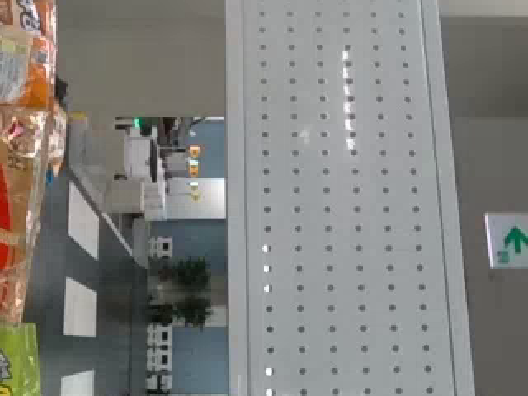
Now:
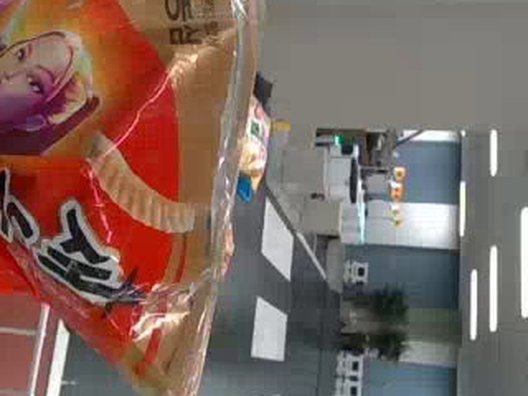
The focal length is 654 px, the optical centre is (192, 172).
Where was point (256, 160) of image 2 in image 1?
[56, 150]
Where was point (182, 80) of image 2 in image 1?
[8, 142]
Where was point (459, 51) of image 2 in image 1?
[221, 55]
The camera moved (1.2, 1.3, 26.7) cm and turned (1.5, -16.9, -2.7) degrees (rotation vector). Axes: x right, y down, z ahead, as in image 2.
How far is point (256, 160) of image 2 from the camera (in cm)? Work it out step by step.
Match in image 1: (56, 150)
Lens distortion: small
Corrected for the turn = (56, 150) rotated by (-1.5, 16.9, 2.7) degrees = (252, 166)
Parallax in y = 166 - 160 = 6 px, too small to triangulate
Estimated depth ≈ 150.0 cm
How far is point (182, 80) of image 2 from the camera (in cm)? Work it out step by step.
Match in image 1: (8, 142)
Lens distortion: small
Corrected for the turn = (8, 142) rotated by (-1.5, 16.9, 2.7) degrees = (207, 156)
Parallax in y = 156 - 80 = 76 px
Pixels from centre = 156 - 172 = -16 px
Depth = (focal length · move down - pixels from centre · move ahead) / parallax = (654 · 1.3 - (-16) · 26.7) / 76 = (850.2 - (-427.2)) / 76 = 1277.4 / 76 = 16.8 cm
